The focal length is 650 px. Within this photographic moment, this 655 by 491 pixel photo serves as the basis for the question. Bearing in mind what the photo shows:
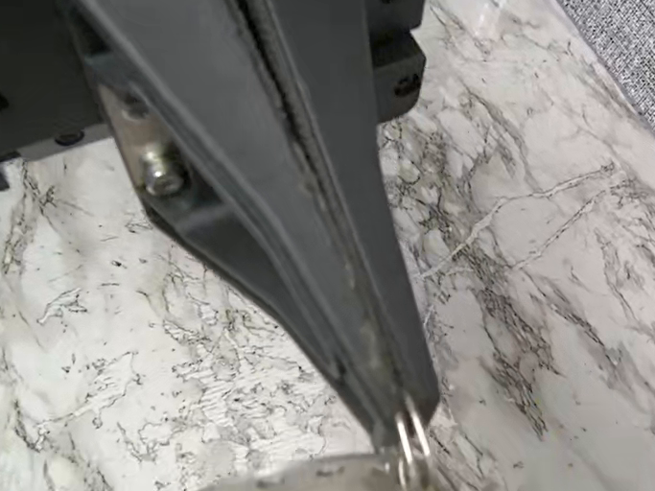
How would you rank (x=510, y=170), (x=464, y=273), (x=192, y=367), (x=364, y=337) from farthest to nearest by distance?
1. (x=510, y=170)
2. (x=464, y=273)
3. (x=192, y=367)
4. (x=364, y=337)

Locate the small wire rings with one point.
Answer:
[412,459]

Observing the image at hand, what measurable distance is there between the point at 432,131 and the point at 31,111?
51.3cm

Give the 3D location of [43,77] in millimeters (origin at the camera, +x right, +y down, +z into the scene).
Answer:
(-47, -28, 124)

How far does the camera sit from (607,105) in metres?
0.697

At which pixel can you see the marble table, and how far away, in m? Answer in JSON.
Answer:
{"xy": [160, 335], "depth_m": 0.452}

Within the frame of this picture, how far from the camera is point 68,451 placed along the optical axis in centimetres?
40.6

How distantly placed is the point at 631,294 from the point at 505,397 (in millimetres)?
173

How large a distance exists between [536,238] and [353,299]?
1.641ft

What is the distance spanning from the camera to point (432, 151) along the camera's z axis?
597 mm

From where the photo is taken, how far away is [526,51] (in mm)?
719

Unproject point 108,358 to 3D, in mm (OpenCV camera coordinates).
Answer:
(-129, 65, 439)

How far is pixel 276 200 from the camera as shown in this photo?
9.7 cm

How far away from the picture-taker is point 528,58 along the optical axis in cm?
71.3

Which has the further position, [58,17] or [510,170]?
[510,170]

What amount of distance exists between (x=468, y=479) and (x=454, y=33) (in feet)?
1.537

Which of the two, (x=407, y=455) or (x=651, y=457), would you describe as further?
(x=651, y=457)

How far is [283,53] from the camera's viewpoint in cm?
10.1

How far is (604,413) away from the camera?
47.1 cm
